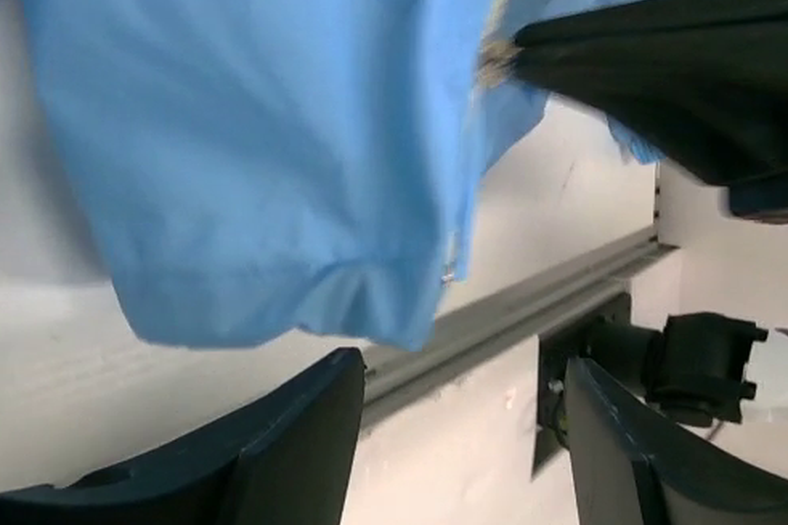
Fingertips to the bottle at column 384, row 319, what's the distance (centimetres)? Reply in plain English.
This image doesn't seem to have a bottle in it.

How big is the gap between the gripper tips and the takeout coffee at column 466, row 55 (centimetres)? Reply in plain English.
I can't answer that: there isn't a takeout coffee in the photo.

